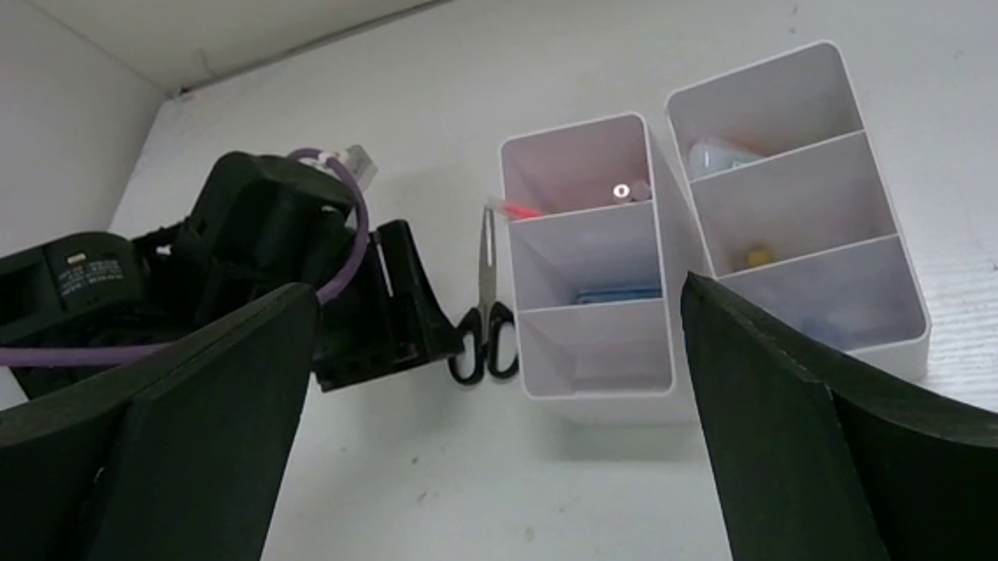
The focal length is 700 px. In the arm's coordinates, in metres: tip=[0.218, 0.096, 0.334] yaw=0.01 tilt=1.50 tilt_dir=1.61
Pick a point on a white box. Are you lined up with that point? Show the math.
White box: pixel (607, 362)
Where the gripper would land, going straight down: (778, 532)
Error right in the picture ≈ -0.081 m
Error up in the picture ≈ 0.106 m
Picture right, in the arm's axes = (cos(yaw), sin(yaw)) = (cos(0.01), sin(0.01)) = (1.000, 0.010)
Picture up, in the arm's axes = (-sin(yaw), cos(yaw)) = (-0.010, 1.000)
Move = error right × picture right + error up × picture up = -0.081 × (1.000, 0.010) + 0.106 × (-0.010, 1.000) = (-0.082, 0.105) m
New position = tip + move = (0.218, 0.096) + (-0.082, 0.105) = (0.136, 0.201) m
Length of the move = √((-0.082)² + 0.105²) = 0.133 m
Lined up (within 0.02 m)? 0.133 ≥ 0.02, so no
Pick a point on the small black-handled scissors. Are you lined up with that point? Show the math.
Small black-handled scissors: pixel (486, 321)
Where the gripper would land, going straight down: (778, 532)
Error right in the picture ≈ -0.181 m
Error up in the picture ≈ 0.165 m
Picture right, in the arm's axes = (cos(yaw), sin(yaw)) = (cos(0.01), sin(0.01)) = (1.000, 0.010)
Picture up, in the arm's axes = (-sin(yaw), cos(yaw)) = (-0.010, 1.000)
Move = error right × picture right + error up × picture up = -0.181 × (1.000, 0.010) + 0.165 × (-0.010, 1.000) = (-0.183, 0.163) m
New position = tip + move = (0.218, 0.096) + (-0.183, 0.163) = (0.035, 0.259) m
Length of the move = √((-0.183)² + 0.163²) = 0.245 m
Lined up (within 0.02 m)? 0.245 ≥ 0.02, so no
